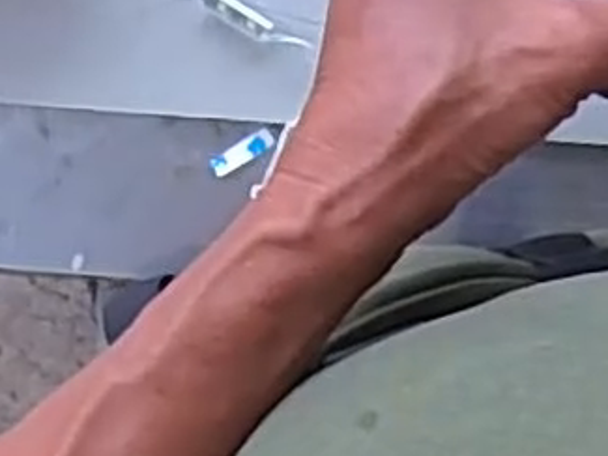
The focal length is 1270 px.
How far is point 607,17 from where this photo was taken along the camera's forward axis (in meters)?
0.326

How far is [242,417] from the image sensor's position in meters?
0.334

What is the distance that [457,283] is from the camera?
1.287 ft

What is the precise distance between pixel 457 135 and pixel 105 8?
19.0 centimetres

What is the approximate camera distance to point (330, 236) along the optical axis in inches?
12.75

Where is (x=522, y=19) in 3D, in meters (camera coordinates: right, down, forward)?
(0.055, -0.052, 0.322)

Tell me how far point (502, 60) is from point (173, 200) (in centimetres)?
18.9

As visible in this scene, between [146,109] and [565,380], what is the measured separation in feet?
0.758

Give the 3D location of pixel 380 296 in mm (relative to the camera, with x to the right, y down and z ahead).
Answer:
(23, 21, 389)

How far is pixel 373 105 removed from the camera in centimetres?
32.6

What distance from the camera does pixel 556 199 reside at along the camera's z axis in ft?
1.571

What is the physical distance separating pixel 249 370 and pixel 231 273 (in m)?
0.027

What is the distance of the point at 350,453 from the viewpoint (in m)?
0.288

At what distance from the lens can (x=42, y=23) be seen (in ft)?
1.527

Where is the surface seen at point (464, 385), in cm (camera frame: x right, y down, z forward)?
(3.6, 3.6, 29.0)

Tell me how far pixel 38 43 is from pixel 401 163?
0.197 meters

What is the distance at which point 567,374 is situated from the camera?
0.291 metres
